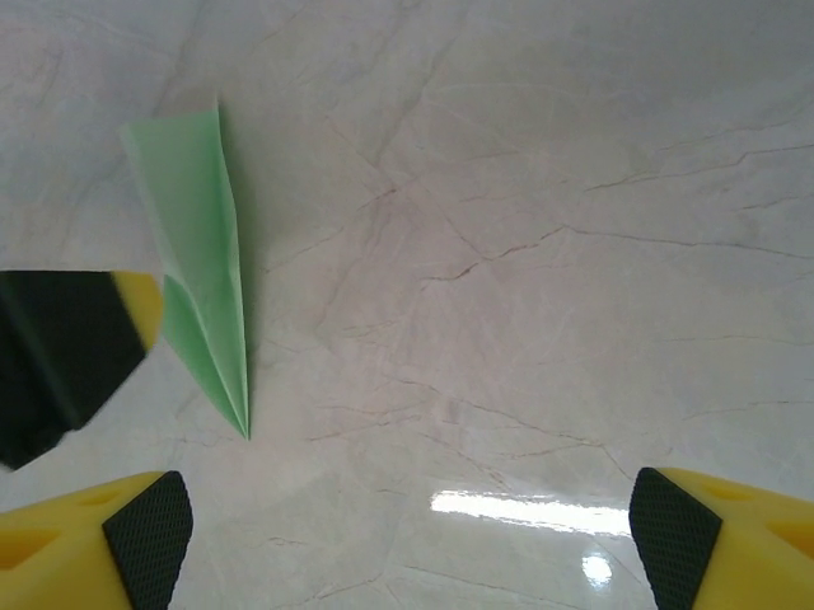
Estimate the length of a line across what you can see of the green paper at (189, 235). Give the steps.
Physical size ≈ 19.5 cm
Opposite edges: (169, 119), (220, 410)
Size in the image = √((220 − 169)² + (410 − 119)²) = 295 px
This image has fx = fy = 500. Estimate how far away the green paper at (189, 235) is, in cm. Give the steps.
Depth = focal length × physical size / size in the image = 500 × 19.5 / 295 = 33.1 cm
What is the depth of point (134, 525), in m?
0.08
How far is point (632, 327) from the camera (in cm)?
18.4
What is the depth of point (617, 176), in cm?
18.3
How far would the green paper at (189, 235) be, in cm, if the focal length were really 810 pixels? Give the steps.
Depth = focal length × physical size / size in the image = 810 × 19.5 / 295 = 53.5 cm
